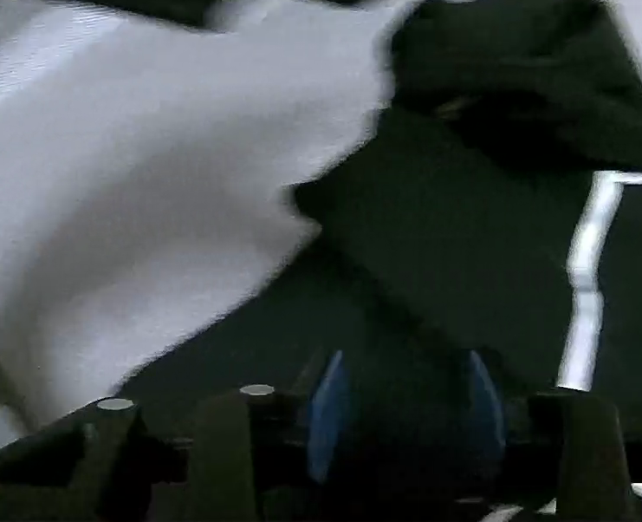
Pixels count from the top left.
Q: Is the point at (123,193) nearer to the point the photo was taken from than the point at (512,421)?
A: No.
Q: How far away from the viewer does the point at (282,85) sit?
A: Looks like 43 cm.
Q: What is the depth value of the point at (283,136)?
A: Maybe 40 cm.
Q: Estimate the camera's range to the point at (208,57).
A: Roughly 46 cm.
